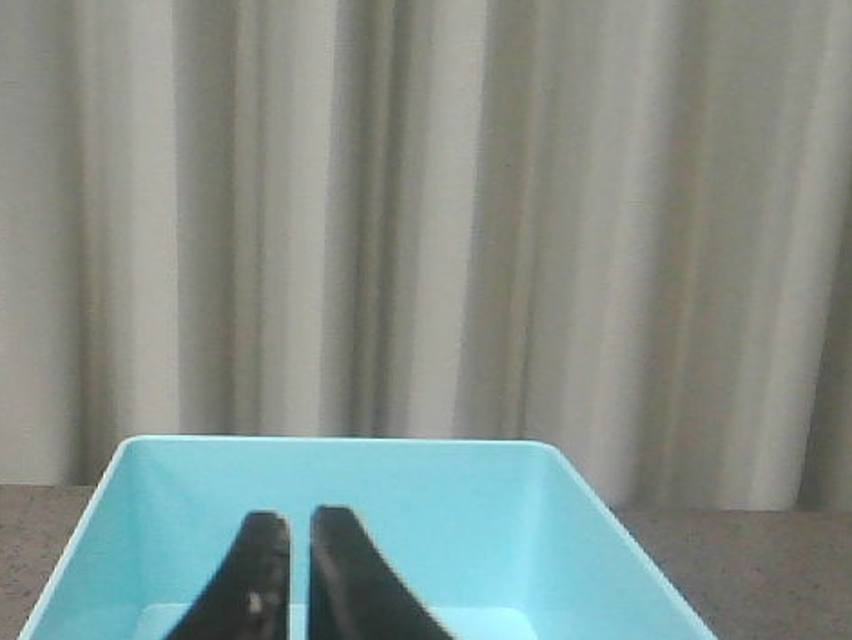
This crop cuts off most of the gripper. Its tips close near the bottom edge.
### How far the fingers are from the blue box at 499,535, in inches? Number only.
16.1

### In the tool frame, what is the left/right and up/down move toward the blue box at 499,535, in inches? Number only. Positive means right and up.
(4.7, -7.7)

